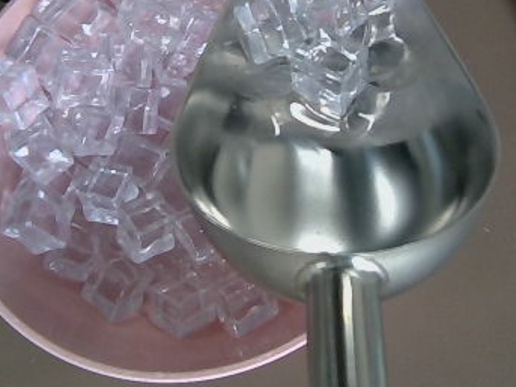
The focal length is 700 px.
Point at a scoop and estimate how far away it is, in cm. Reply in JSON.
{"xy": [336, 214], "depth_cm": 14.8}
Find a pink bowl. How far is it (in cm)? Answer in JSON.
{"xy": [41, 304], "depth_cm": 28.1}
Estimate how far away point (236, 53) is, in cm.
18.6
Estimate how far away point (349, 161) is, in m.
0.154
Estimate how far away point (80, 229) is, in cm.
32.1
